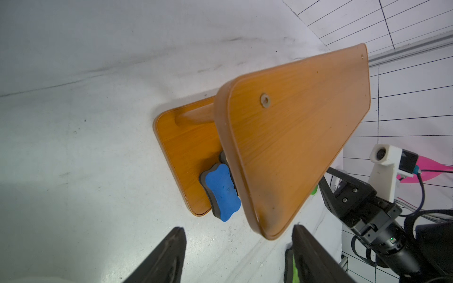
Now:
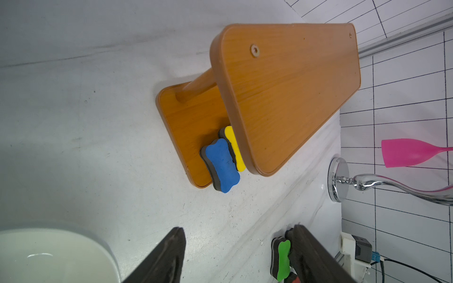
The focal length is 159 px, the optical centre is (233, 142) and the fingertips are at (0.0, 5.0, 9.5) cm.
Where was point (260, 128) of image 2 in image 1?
[268, 187]
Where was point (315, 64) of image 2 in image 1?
[327, 97]
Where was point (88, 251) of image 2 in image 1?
out of view
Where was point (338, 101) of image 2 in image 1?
[348, 131]
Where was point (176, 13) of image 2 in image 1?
[178, 29]
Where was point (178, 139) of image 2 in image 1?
[176, 166]
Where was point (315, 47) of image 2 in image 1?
[328, 78]
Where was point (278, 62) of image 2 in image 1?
[289, 106]
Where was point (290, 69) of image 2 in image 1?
[301, 110]
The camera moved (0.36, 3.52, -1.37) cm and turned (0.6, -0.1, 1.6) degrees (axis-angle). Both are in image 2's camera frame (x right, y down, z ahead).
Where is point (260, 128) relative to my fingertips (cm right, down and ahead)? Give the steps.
Match in image 1: (268, 187)
Lens distortion: small
Corrected for the turn = (268, 187) rotated by (-0.6, 0.1, -1.6) degrees = (270, 188)
Disparity in y = 188 - 128 = 60 px
Pixels from centre = 188 - 142 = 46 px
Depth = (focal length * move down - pixels from centre * move ahead) / disparity = (159 * 3.52 - 46 * (-1.37)) / 60 = (559.68 - (-63.02)) / 60 = 622.7 / 60 = 10.4 cm
Right of the camera = (x - centre x) * depth / focal length = (260 - 233) * 10.4 / 159 = 1.8 cm
Down from the camera = (y - centre y) * depth / focal length = (128 - 142) * 10.4 / 159 = -0.9 cm
Offset = (right, down, depth) - fingertips = (1.8, -0.9, 10.4) - (0.0, 5.0, 9.5) = (1.8, -5.9, 0.9) cm
Between the fingers? no
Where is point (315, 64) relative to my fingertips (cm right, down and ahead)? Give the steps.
Match in image 1: (327, 97)
Lens distortion: small, but non-square pixels can throw off triangulation
Estimated depth ~ 16.4 cm
Right of the camera ~ 8.3 cm
Down from the camera ~ -7.5 cm
Offset = (right, down, depth) - fingertips = (8.3, -7.5, 16.4) - (0.0, 5.0, 9.5) = (8.3, -12.5, 6.9) cm
Between the fingers? no
